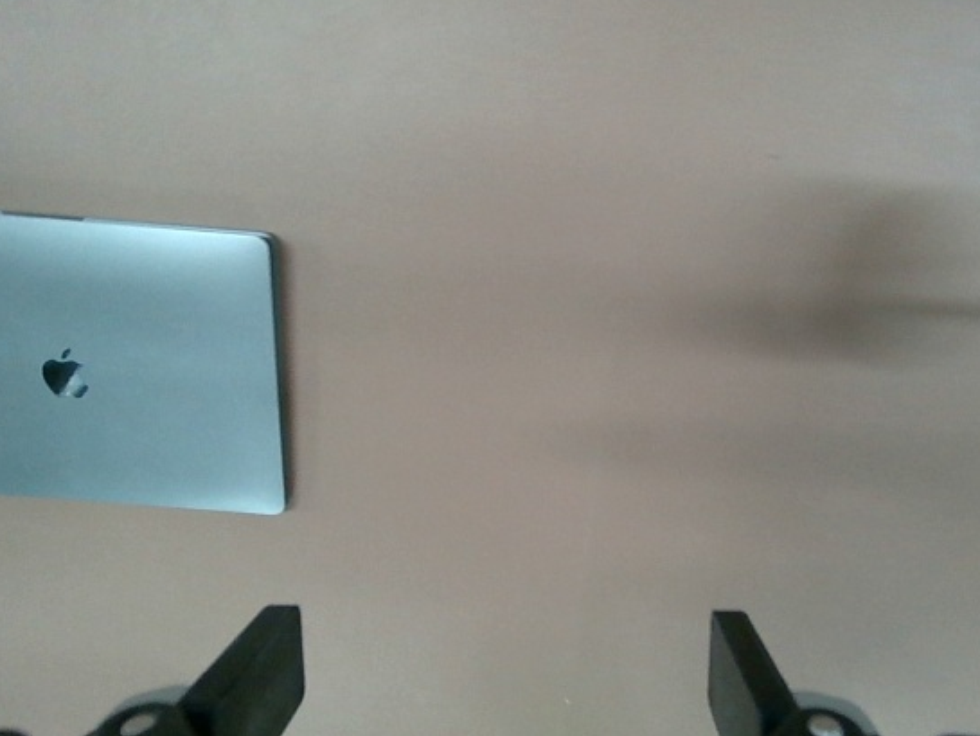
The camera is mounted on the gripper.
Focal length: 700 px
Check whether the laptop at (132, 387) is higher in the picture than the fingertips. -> Yes.
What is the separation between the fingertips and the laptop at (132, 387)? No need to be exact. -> About 44 centimeters straight-line.
